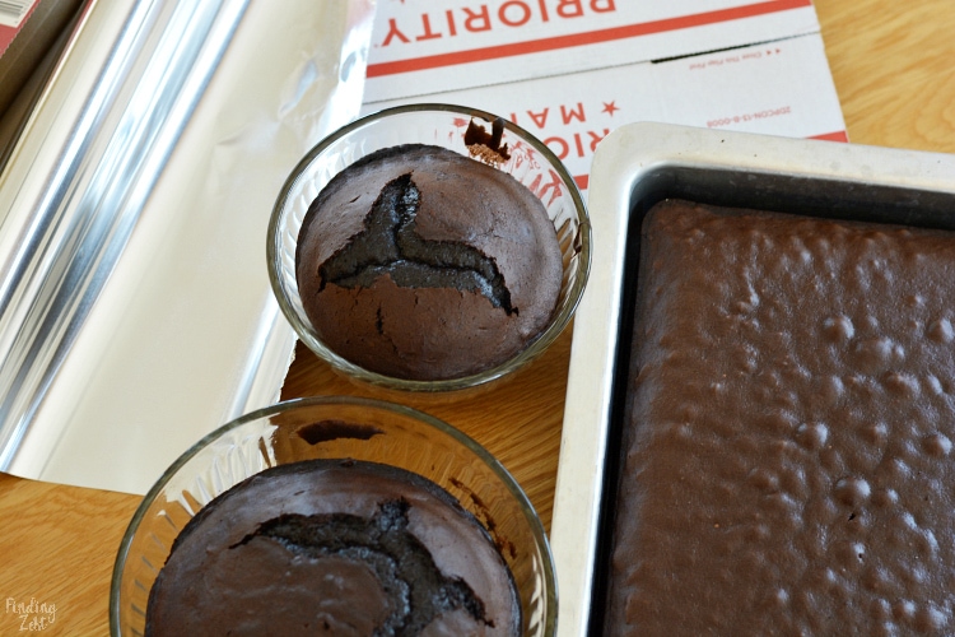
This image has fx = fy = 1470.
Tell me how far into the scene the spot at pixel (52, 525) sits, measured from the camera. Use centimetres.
64.8
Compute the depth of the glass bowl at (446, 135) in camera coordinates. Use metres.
0.675
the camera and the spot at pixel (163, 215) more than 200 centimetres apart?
No
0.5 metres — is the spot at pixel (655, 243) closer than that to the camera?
No
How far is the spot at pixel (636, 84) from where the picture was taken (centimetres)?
75.4
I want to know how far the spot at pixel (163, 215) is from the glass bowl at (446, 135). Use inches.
5.8
